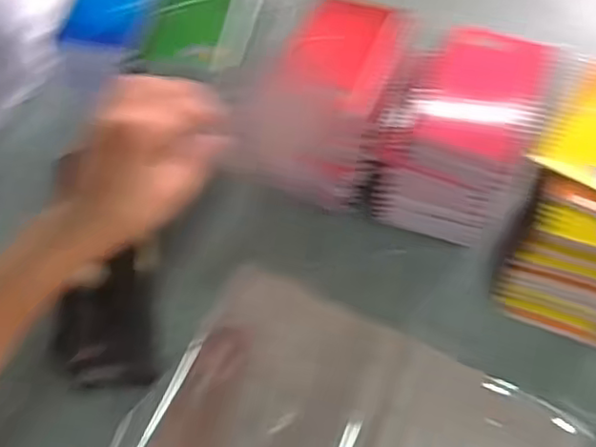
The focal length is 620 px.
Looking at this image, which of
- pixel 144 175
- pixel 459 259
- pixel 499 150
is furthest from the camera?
pixel 459 259

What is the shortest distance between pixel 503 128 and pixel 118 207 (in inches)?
12.03

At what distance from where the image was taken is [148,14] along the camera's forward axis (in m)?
0.558

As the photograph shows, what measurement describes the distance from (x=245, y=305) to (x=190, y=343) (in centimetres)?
6.2

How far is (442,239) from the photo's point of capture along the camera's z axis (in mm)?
603

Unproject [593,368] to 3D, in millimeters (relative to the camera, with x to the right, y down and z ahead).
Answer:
(261, 128, 570)

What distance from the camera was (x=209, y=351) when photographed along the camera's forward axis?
568 mm

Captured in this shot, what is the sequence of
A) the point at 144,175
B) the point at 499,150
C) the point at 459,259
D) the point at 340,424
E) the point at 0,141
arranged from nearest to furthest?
the point at 144,175 < the point at 499,150 < the point at 340,424 < the point at 459,259 < the point at 0,141

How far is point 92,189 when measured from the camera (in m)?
0.356

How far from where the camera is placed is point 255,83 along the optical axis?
22.41 inches

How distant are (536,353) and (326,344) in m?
0.193

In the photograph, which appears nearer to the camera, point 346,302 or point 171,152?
point 171,152

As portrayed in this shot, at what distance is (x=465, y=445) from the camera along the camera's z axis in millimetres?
523

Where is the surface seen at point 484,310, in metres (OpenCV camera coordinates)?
(0.176, 0.082, 0.601)

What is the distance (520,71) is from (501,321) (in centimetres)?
23.0

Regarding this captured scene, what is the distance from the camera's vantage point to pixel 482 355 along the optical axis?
23.75 inches

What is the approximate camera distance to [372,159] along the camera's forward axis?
0.544 meters

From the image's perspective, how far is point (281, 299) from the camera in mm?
594

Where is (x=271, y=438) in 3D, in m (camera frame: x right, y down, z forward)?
(-0.024, 0.187, 0.546)

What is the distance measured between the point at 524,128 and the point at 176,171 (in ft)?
0.913

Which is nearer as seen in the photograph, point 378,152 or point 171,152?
point 171,152

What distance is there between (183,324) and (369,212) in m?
0.206
